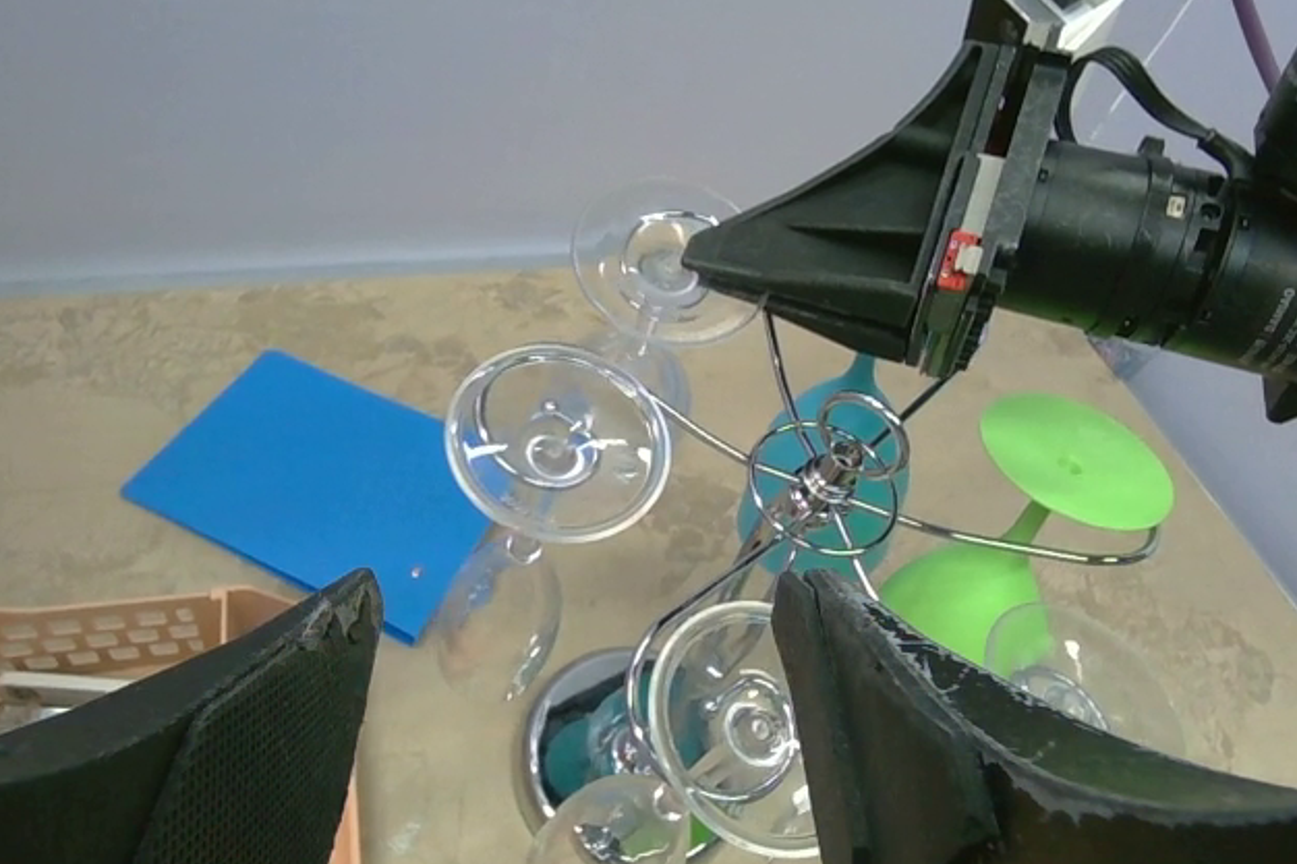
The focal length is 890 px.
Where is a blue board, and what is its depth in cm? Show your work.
Location: (301, 473)
Opposite edges: (199, 416), (466, 554)
Span in the image = sqrt((466 - 199)**2 + (554 - 416)**2) = 301 px
Real span ~ 22.2 cm
Depth = focal length * real span / span in the image = 890 * 22.2 / 301 = 65.6 cm
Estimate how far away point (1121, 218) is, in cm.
26.3
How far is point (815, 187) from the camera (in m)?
0.299
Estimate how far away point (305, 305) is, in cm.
72.7
